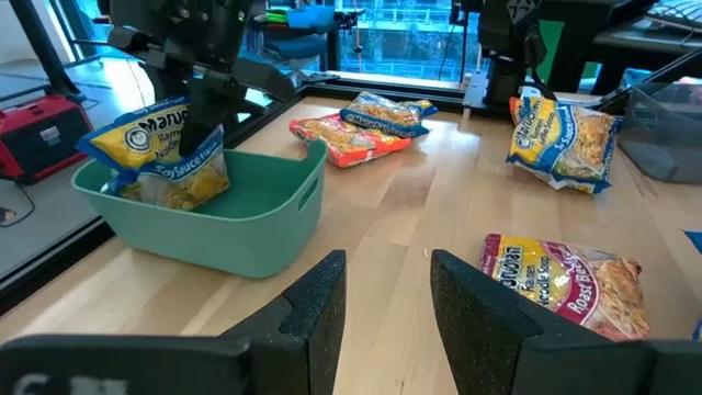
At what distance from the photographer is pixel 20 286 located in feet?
0.966

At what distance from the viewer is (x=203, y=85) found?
310 mm

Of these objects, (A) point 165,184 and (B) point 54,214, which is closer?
(A) point 165,184

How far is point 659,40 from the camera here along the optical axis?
2.563 feet

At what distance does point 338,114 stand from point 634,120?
0.415 metres

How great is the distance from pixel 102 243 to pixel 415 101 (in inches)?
20.25

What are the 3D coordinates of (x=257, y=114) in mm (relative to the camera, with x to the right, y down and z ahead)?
(-158, -141, 579)

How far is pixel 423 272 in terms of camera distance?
31.8 centimetres

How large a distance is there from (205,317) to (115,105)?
3.534m

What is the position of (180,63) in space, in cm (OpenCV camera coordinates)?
(-15.8, -12.5, 32.0)

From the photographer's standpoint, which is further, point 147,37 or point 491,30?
point 491,30

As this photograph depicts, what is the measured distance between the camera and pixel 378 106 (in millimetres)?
542

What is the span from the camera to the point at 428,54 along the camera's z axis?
3.042 metres

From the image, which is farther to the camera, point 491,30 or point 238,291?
point 491,30

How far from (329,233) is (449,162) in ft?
0.693

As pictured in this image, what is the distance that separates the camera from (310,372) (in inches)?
2.38

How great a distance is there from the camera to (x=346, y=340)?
0.264 metres
